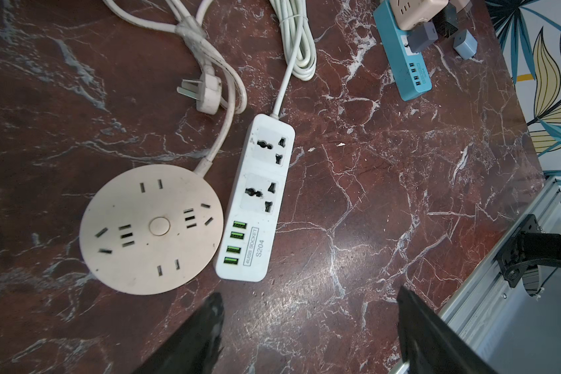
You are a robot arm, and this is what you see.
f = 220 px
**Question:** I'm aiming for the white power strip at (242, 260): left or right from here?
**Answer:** The white power strip at (242, 260)? left.

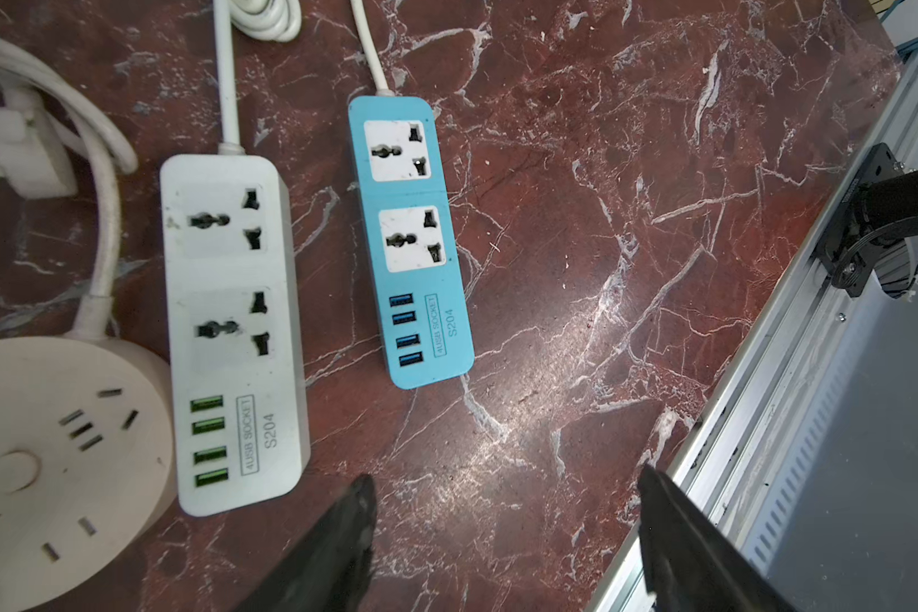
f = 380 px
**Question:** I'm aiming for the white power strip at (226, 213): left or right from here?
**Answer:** The white power strip at (226, 213)? left.

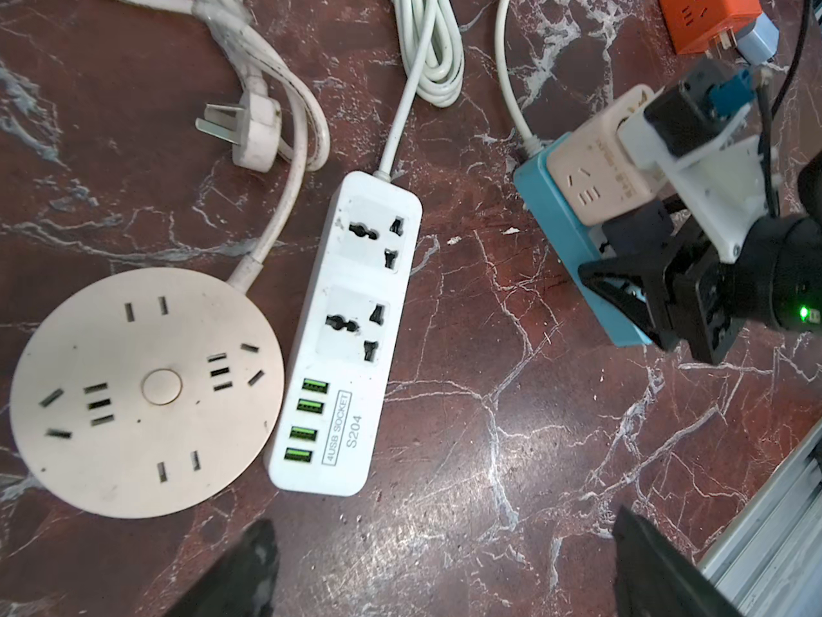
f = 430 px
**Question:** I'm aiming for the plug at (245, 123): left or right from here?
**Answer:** The plug at (245, 123)? left.

